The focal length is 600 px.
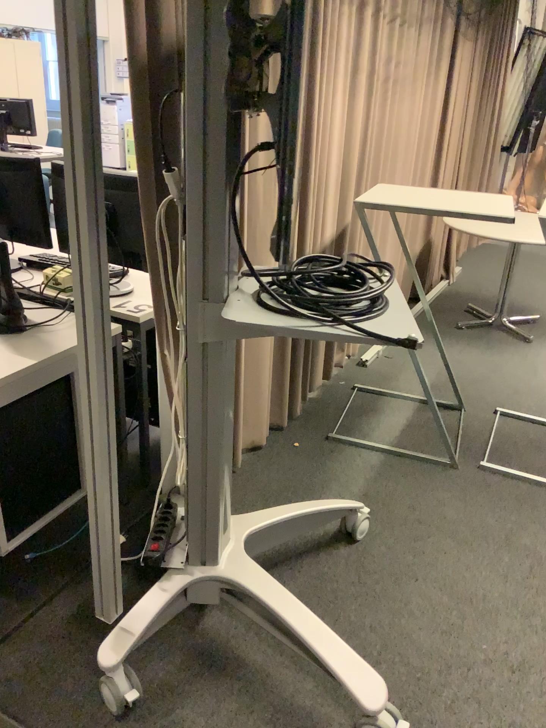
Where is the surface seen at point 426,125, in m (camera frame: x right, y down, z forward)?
(1.03, -1.54, 4.04)

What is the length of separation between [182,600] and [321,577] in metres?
0.53

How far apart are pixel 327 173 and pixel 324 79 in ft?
1.31

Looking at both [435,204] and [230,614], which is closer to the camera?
[230,614]

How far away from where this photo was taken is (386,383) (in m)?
3.34

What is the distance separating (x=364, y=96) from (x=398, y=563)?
7.02 ft

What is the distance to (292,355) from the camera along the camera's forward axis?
2883mm

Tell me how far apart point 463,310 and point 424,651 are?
10.7 feet

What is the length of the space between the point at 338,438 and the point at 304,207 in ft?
3.50

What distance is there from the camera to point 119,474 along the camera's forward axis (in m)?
2.41

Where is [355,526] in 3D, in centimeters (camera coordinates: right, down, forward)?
(30, 61, 218)

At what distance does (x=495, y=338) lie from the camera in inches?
165

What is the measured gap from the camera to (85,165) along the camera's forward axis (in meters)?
1.09

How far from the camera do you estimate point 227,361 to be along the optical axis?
1479 mm

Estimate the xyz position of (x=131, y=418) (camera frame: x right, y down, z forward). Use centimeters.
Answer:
(-56, 25, 242)

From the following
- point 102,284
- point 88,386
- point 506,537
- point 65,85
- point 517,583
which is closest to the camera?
point 65,85

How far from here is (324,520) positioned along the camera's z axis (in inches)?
82.7

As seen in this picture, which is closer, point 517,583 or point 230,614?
point 230,614

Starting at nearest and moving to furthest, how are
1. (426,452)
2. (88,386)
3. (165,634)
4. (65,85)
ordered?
(65,85)
(88,386)
(165,634)
(426,452)

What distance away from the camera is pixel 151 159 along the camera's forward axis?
1.57m

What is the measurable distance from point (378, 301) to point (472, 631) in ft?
3.70

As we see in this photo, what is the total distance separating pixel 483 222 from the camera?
235 centimetres
